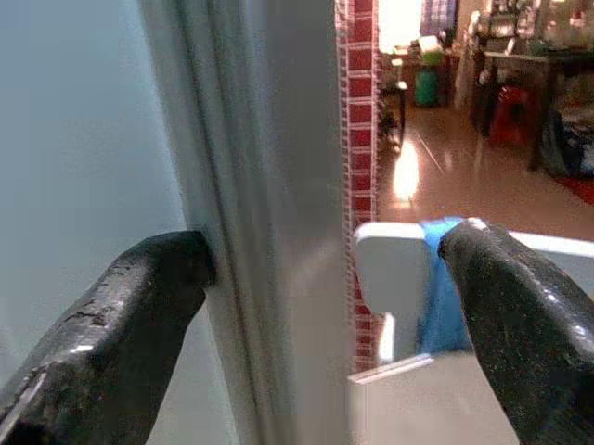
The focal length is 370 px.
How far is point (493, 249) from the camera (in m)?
0.08
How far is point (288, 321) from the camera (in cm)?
10.2
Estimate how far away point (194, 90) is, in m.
0.08
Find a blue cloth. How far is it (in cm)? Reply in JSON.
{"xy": [442, 328], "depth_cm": 56.2}
